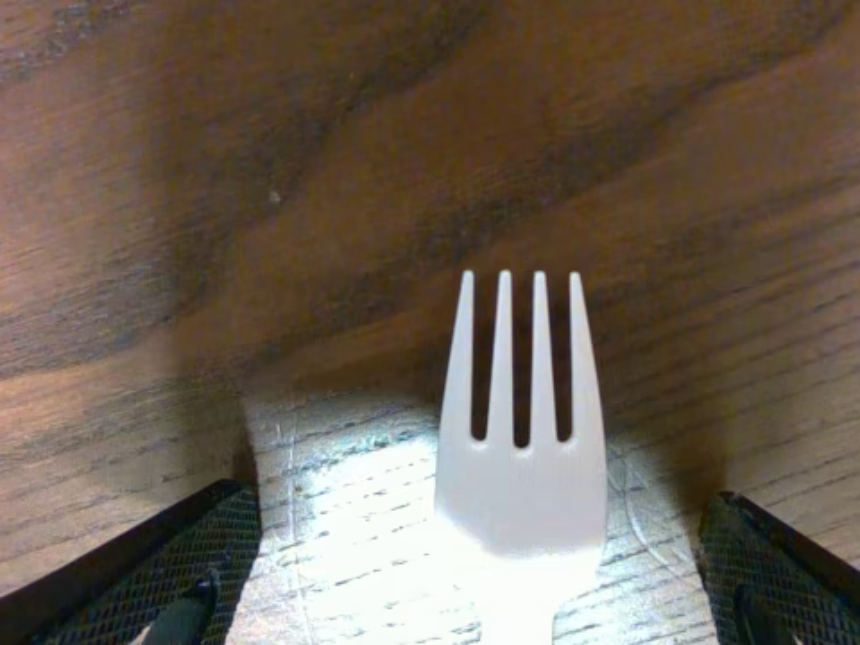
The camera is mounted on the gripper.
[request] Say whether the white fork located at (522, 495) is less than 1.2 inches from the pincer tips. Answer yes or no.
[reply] Yes.
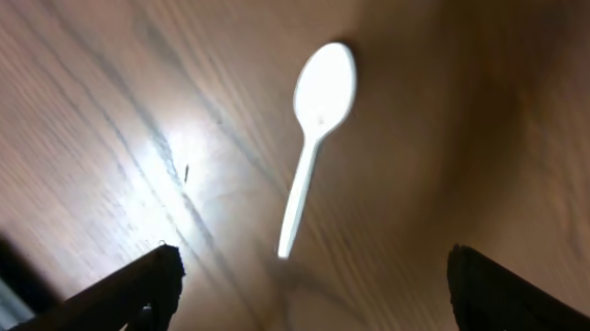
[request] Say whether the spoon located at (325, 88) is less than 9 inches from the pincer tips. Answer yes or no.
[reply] Yes.
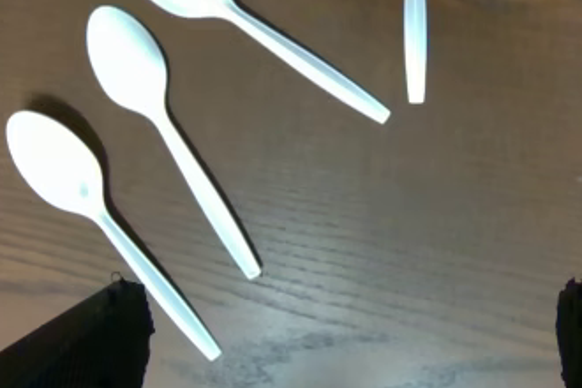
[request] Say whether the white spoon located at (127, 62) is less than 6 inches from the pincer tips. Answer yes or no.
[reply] No.
